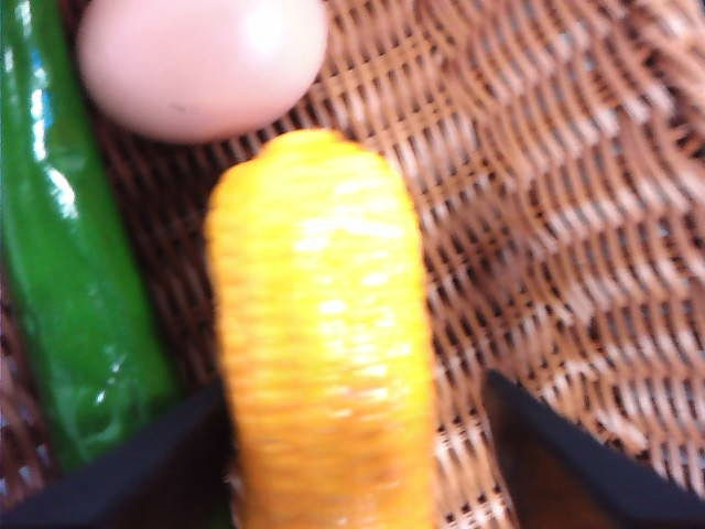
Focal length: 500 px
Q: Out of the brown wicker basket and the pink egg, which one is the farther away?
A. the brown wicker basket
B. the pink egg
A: A
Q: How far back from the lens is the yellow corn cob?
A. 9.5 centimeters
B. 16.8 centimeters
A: A
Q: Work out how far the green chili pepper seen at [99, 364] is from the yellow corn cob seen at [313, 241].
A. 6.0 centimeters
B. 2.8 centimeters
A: A
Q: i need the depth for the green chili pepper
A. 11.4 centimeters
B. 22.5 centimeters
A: A
